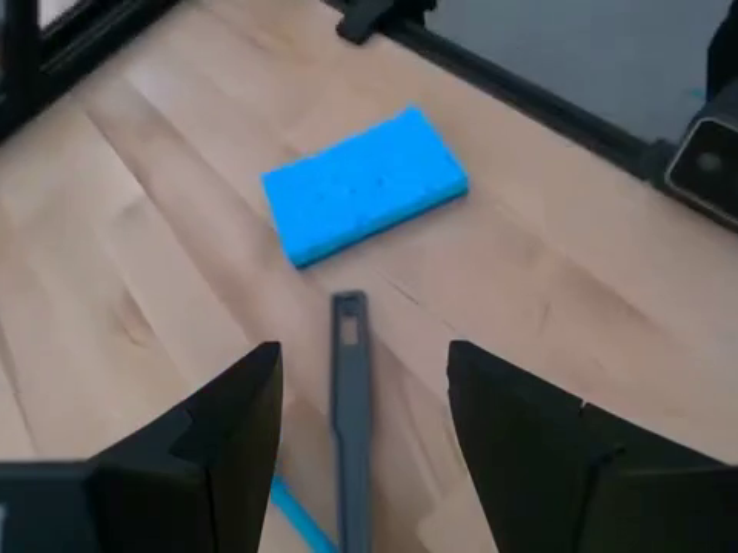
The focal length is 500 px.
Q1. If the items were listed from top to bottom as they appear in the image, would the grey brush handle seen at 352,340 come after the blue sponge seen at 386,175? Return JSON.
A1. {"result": "yes"}

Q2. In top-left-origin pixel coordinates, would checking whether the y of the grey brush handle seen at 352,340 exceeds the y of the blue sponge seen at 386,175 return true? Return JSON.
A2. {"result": "yes"}

